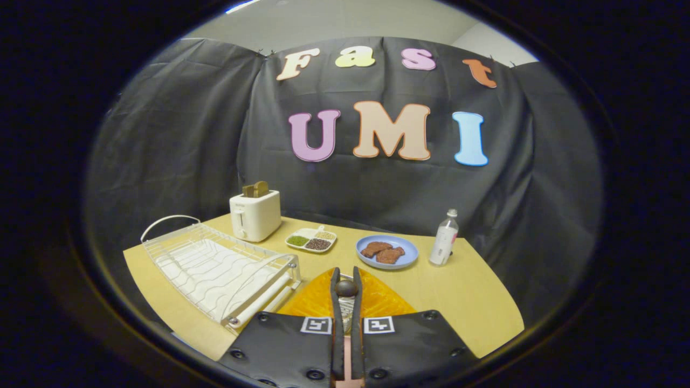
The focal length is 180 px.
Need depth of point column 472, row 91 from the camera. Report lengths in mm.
approx. 527 millimeters
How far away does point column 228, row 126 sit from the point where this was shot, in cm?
approx. 80.2 centimeters
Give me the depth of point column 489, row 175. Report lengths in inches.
approx. 22.8 inches
